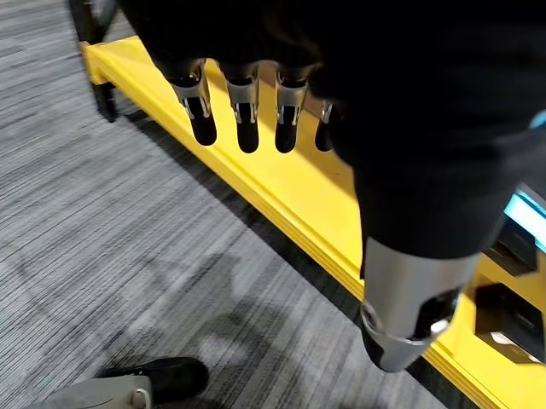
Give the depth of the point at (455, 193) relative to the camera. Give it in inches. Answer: That's 2.3 in.
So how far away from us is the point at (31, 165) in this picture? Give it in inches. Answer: It's roughly 22.0 in from the lens.
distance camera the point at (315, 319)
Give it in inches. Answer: Roughly 23.2 in.
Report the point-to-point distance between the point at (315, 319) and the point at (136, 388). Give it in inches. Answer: 14.2 in
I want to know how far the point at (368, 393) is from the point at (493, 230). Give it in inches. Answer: approx 25.1 in
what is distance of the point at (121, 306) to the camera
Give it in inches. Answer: Roughly 19.3 in.
